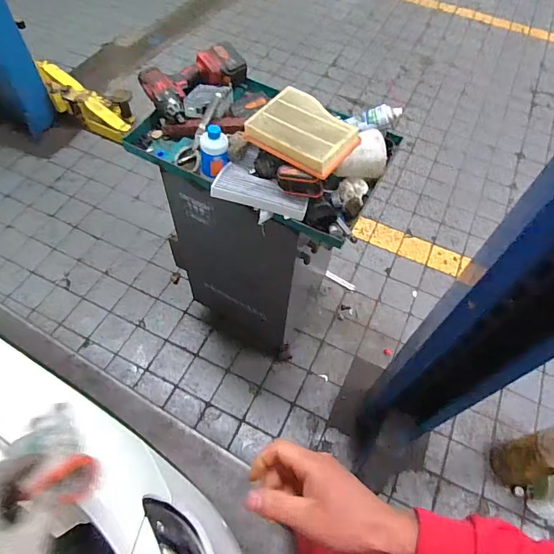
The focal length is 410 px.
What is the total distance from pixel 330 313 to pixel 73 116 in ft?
6.211

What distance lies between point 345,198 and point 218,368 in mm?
983

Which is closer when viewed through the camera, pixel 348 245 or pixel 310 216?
pixel 310 216

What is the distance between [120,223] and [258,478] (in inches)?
76.44

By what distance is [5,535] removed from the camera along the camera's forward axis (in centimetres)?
34.6

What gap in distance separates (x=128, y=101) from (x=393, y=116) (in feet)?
5.987

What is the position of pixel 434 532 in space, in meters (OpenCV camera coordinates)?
(0.142, 0.230, 0.372)

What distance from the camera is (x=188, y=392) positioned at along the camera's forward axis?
5.490 ft

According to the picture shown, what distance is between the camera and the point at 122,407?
1505 millimetres

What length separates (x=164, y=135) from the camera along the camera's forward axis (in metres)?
1.212

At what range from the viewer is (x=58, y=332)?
5.835 ft

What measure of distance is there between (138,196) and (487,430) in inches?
77.54

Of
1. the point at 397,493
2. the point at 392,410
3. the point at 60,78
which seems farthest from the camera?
the point at 60,78

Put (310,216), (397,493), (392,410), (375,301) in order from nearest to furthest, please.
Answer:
(310,216) < (392,410) < (397,493) < (375,301)

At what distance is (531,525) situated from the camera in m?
1.511

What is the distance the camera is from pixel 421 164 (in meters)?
2.444

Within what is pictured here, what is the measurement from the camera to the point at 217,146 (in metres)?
1.001

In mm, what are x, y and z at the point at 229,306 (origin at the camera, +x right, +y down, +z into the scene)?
(-190, 119, 1639)

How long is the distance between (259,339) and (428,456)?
0.782 m

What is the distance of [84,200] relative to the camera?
2190mm

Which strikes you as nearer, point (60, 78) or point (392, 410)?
point (392, 410)

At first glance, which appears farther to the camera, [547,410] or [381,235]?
[381,235]

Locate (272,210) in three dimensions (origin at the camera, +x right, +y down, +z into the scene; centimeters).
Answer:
(-1.1, -16.3, 100.9)
